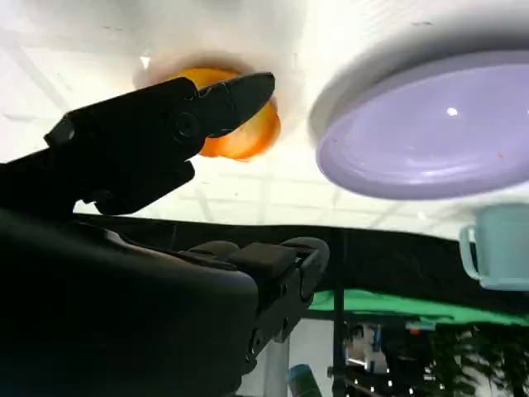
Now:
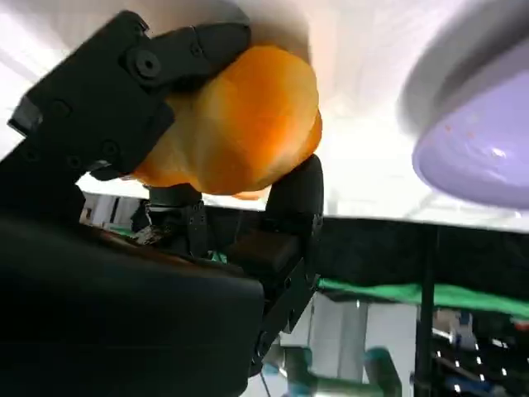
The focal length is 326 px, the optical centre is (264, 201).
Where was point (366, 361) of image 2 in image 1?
[290, 379]
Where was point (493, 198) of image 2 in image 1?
[367, 191]
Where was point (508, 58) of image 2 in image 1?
[353, 101]
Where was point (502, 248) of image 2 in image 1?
[393, 256]
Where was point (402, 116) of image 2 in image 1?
[309, 133]
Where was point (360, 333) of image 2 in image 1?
[284, 353]
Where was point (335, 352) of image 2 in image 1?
[260, 374]
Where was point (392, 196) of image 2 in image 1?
[307, 200]
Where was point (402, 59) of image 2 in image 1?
[308, 98]
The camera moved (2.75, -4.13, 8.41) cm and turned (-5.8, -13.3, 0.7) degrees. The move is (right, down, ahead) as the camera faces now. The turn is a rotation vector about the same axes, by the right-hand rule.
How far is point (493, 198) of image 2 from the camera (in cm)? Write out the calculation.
Match in image 1: (367, 191)
Lens distortion: small
With the camera's turn undone = (367, 191) rotated by (5.8, 13.3, -0.7) degrees = (460, 153)
Disparity in y = 153 - 198 = -45 px
Pixels from centre = 153 - 201 = -48 px
Depth = (focal length * move down - pixels from centre * move ahead) / disparity = (326 * (-4.13) - (-48) * 8.41) / (-45) = (-1346.38 - (-403.68)) / (-45) = -942.7 / (-45) = 20.9 cm
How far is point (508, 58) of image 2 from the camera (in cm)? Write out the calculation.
Match in image 1: (353, 101)
Lens distortion: small
With the camera's turn undone = (353, 101) rotated by (5.8, 13.3, -0.7) degrees = (446, 49)
Disparity in x = 446 - 508 = -62 px
Pixels from centre = 446 - 264 = 182 px
Depth = (focal length * move right - pixels from centre * move ahead) / disparity = (326 * 2.75 - 182 * 8.41) / (-62) = (896.5 - 1530.62) / (-62) = -634.12 / (-62) = 10.2 cm
